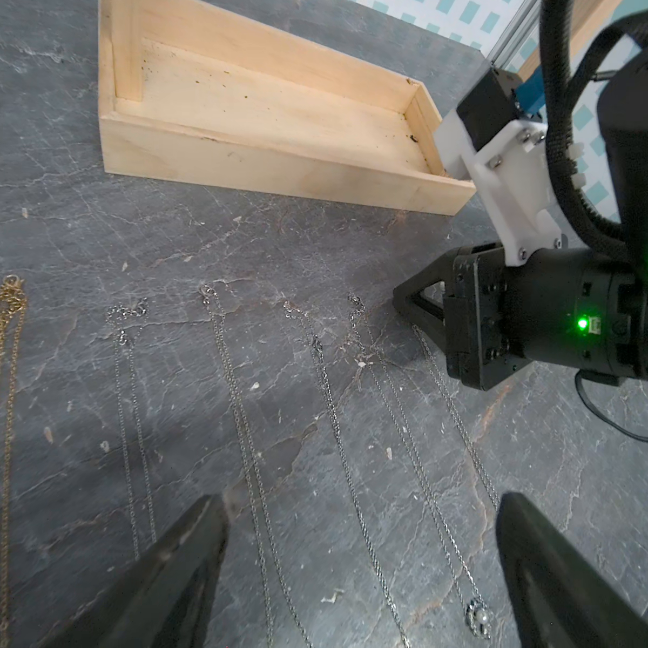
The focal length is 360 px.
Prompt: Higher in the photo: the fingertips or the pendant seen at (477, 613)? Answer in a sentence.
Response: In the photo, the fingertips appear higher than the pendant seen at (477, 613).

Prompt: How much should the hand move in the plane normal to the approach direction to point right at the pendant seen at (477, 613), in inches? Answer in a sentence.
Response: The in-plane displacement from the gripper axis to the pendant seen at (477, 613) amounts to 2.7 in right and 5.5 in down.

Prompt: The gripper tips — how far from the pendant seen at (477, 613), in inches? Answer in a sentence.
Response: The pendant seen at (477, 613) lies roughly 6.4 in from the fingertips.

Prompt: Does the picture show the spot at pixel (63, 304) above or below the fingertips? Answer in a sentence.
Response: The spot at pixel (63, 304) appears above the fingertips in the picture.

